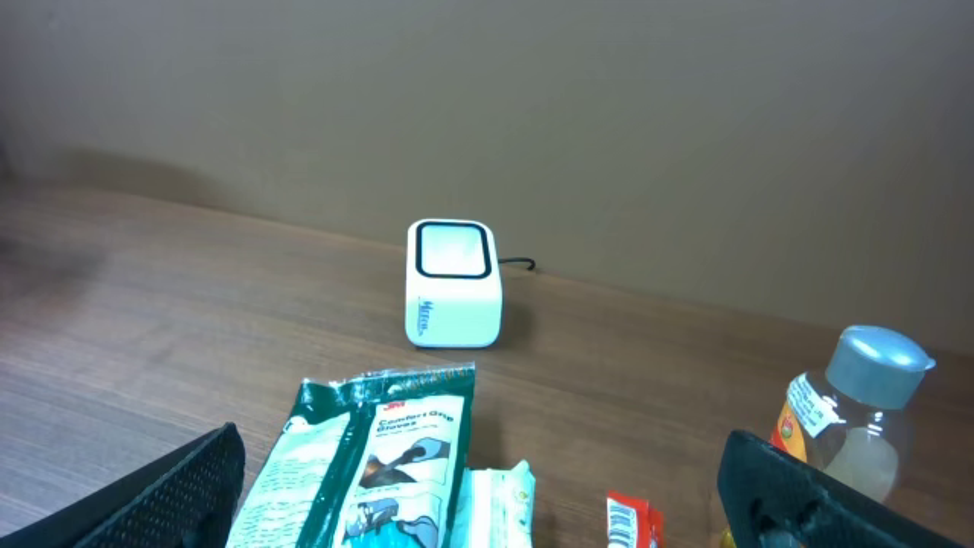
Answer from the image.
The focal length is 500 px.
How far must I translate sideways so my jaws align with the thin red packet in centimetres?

right: 7.9

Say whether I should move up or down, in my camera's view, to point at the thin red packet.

down

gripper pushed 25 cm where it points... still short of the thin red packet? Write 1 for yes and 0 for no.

0

